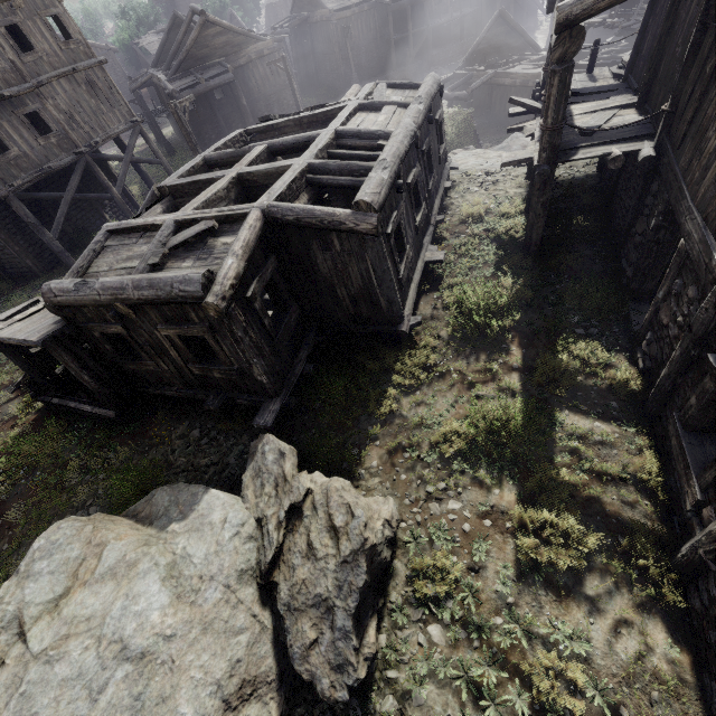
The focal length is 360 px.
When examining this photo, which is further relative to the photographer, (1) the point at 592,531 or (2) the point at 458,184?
(2) the point at 458,184

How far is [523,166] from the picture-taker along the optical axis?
13.8 meters

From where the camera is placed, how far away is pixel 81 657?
4258mm

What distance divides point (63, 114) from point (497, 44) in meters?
33.2

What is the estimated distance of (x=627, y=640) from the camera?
4.46m

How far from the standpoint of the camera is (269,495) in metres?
5.93

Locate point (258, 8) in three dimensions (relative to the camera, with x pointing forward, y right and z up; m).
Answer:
(74.69, -20.66, 72.94)

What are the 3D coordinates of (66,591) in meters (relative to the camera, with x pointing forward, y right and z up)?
(4.78, -3.89, -3.11)

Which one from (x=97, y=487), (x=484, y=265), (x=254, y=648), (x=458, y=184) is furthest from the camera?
(x=458, y=184)

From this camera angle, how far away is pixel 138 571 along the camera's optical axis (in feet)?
16.5

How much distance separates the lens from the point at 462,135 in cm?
2312

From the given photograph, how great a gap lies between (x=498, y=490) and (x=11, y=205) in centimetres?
2194

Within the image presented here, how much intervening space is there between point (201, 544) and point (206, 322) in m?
3.75

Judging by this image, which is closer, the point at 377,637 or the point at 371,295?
the point at 377,637

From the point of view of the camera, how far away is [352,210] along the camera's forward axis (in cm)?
692

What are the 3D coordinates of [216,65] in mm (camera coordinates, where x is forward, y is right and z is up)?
(27391, -10828, 22383)

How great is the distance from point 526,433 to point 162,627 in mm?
6049

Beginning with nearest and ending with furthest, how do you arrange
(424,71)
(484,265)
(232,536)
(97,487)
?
(232,536) < (97,487) < (484,265) < (424,71)

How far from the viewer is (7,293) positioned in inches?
705

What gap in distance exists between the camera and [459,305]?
9.23 metres

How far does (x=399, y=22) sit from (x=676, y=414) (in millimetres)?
47806

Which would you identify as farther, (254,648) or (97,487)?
(97,487)

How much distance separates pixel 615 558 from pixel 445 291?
6.66 meters
